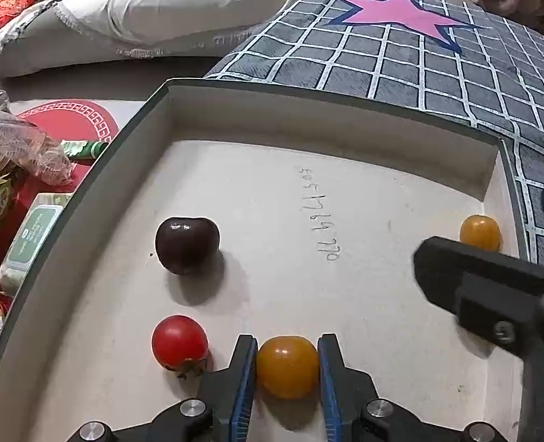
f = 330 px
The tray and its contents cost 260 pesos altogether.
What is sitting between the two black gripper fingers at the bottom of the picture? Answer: A shiny orange round fruit, like a cherry tomato, is between the gripper fingers.
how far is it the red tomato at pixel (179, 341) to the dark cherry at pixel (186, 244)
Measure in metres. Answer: About 0.040 metres, straight-line.
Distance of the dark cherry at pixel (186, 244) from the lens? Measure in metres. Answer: I'd say 0.133 metres.
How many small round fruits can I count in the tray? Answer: There are four small round fruits in the tray.
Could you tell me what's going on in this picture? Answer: A black gripper reaches into a shallow pale tray holding shiny round fruits that look like cherry tomatoes, with some handwriting on the tray floor and a grey checked cloth behind it.
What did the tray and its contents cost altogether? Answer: They cost 260 pesos altogether.
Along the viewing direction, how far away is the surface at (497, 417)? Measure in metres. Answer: The camera is 0.091 metres from the surface at (497, 417).
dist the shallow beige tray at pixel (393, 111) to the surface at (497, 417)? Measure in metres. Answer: Roughly 0.157 metres.
